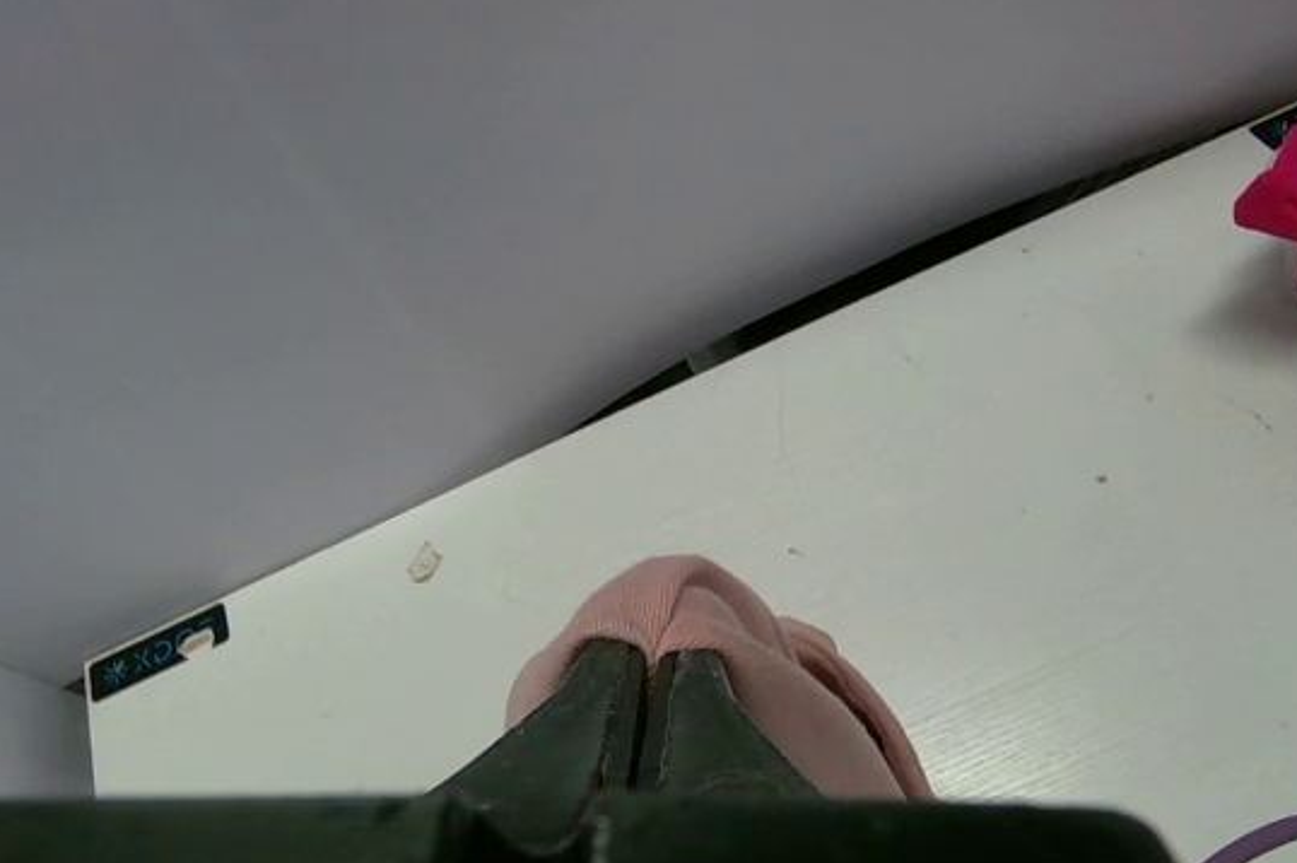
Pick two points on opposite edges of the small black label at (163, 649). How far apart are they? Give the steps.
Real size ≈ 11.5 cm
Edge pixels: (87, 686), (226, 620)
Apparent size = √((226 − 87)² + (686 − 620)²) = 154 px
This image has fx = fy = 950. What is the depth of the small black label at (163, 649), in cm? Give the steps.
Distance = focal length × real size / apparent size = 950 × 11.5 / 154 = 70.9 cm
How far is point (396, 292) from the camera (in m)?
0.586
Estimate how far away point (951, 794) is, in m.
0.545
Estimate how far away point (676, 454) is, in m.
0.693
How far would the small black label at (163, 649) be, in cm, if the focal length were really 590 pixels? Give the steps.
Distance = focal length × real size / apparent size = 590 × 11.5 / 154 = 44.1 cm
